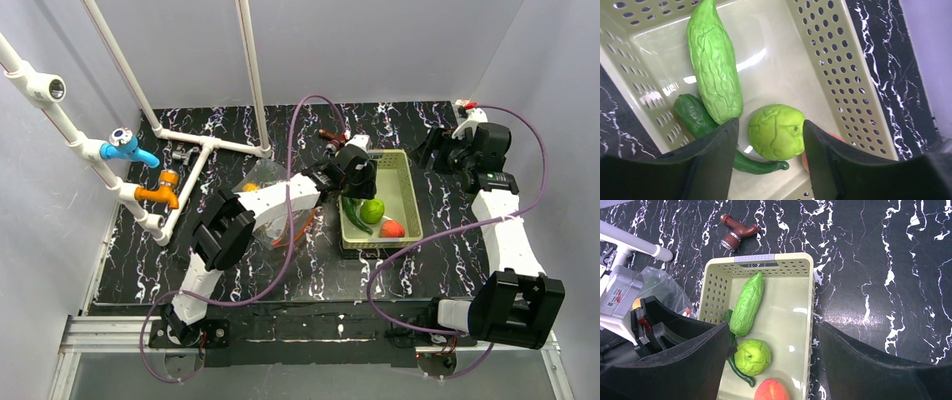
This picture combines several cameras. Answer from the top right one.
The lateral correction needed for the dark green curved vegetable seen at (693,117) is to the left.
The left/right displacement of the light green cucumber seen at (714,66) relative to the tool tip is 0.05 metres left.
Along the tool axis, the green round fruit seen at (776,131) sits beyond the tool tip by 0.01 metres.
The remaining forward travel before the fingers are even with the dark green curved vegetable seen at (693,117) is 0.02 metres.
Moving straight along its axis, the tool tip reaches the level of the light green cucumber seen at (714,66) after 0.05 metres.
